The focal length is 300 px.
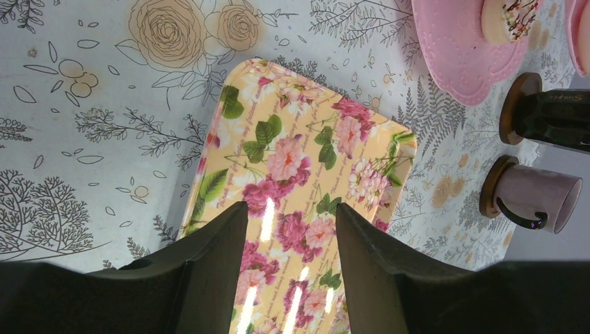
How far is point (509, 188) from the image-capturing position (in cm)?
45.6

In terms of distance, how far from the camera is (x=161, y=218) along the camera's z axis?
0.19 m

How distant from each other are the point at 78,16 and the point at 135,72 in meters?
0.03

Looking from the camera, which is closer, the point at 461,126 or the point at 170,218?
the point at 170,218

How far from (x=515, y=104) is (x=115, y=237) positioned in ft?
1.69

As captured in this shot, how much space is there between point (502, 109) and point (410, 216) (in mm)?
224

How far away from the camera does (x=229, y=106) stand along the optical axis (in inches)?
7.41

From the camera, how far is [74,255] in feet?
0.54

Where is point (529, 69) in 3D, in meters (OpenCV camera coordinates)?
(0.350, -0.150, 0.443)

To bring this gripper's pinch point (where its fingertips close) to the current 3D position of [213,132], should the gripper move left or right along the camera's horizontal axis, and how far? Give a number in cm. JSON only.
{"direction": "left", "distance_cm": 4.6}

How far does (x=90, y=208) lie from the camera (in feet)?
0.53

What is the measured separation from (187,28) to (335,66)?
113 millimetres

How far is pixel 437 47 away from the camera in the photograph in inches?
11.40

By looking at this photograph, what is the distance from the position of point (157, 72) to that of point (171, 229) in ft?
0.32

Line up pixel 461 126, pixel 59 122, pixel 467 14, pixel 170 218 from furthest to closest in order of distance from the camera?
pixel 461 126 > pixel 467 14 > pixel 170 218 > pixel 59 122

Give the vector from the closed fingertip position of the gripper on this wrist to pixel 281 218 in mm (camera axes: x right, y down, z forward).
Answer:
(-10, 20, 88)

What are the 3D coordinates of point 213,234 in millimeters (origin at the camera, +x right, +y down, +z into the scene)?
(-27, 21, 99)

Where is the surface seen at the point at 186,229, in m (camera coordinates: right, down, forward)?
(-0.069, 0.037, 0.187)

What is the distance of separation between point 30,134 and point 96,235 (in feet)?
0.20

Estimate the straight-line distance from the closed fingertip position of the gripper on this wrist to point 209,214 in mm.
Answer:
78

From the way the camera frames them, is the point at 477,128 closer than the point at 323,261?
No

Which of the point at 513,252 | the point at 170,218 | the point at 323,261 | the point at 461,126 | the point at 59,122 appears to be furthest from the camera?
the point at 513,252

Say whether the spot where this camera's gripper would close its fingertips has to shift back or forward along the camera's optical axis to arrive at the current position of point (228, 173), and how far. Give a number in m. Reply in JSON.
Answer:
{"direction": "forward", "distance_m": 0.052}

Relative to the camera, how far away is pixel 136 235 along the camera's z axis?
18.1 cm

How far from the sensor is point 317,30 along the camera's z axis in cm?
21.3

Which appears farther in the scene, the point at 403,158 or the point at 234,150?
the point at 403,158

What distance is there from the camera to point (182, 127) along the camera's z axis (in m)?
0.18
